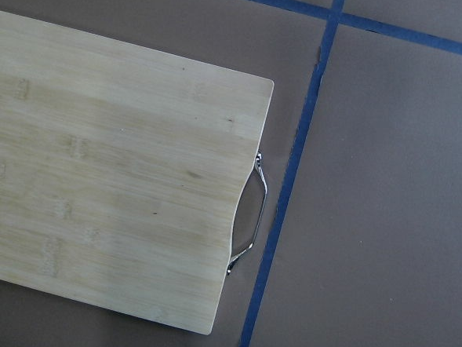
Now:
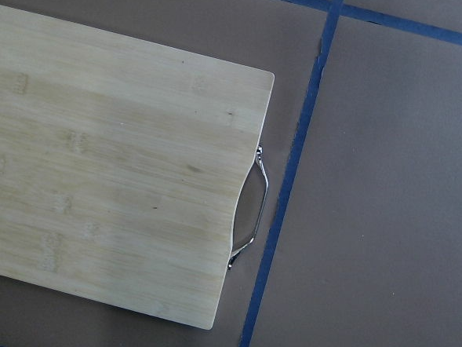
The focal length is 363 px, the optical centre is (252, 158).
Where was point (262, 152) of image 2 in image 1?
[261, 158]
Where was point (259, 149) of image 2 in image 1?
[258, 155]
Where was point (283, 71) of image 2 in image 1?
[283, 78]
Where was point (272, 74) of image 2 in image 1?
[272, 82]
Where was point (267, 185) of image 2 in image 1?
[266, 191]
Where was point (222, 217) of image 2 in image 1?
[221, 222]
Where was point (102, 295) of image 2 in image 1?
[101, 300]
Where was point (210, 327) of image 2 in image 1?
[209, 332]
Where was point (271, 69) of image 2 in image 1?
[271, 76]
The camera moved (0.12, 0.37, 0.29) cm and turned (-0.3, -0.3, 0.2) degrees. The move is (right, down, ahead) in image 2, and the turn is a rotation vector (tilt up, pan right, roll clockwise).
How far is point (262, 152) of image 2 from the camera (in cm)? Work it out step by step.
In image 1: (261, 158)
Lens distortion: small
Corrected for the turn = (261, 158) rotated by (0.3, 0.3, -0.2) degrees = (263, 156)
Shift in y = 156 - 152 = 4 px, too small to triangulate
Depth: about 33.3 cm
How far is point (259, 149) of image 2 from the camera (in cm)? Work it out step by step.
In image 1: (258, 155)
Lens distortion: small
Corrected for the turn = (258, 155) rotated by (0.3, 0.3, -0.2) degrees = (260, 153)
Shift in y = 153 - 149 = 4 px, too small to triangulate
Depth: about 33.1 cm
